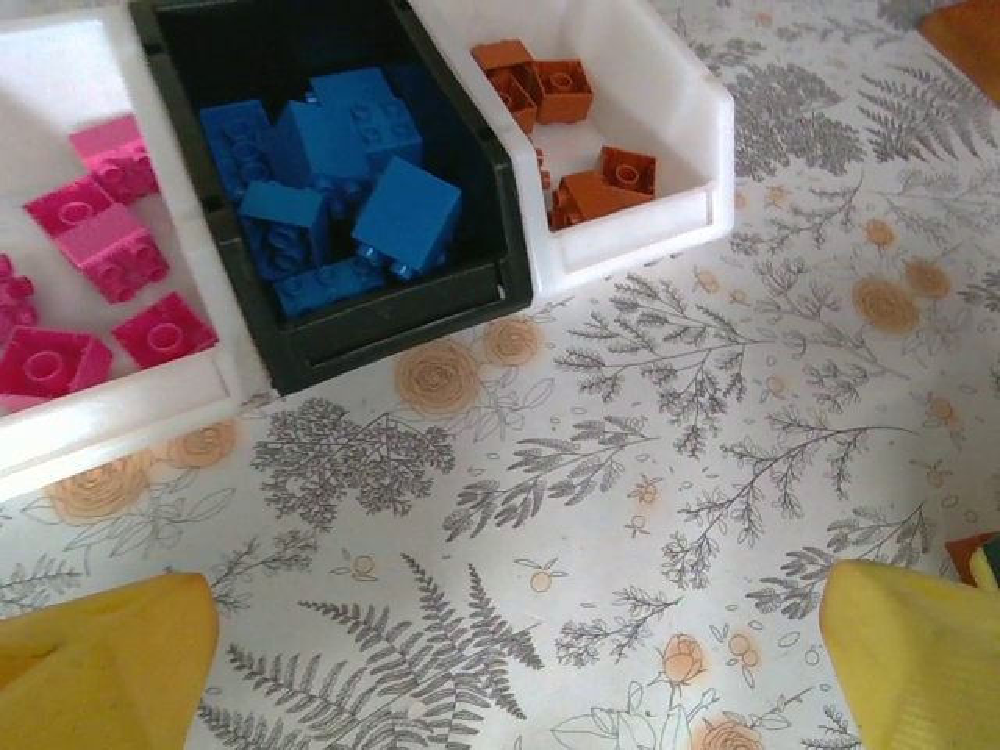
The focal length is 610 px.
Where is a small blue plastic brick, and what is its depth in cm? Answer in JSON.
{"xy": [408, 219], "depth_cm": 25.5}
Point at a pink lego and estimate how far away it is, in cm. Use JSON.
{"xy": [164, 332], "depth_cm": 25.4}
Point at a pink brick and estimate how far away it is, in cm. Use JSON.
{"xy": [113, 152], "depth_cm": 28.1}
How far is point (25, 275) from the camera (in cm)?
26.8
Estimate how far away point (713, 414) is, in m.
0.301
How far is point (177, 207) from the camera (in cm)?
21.9
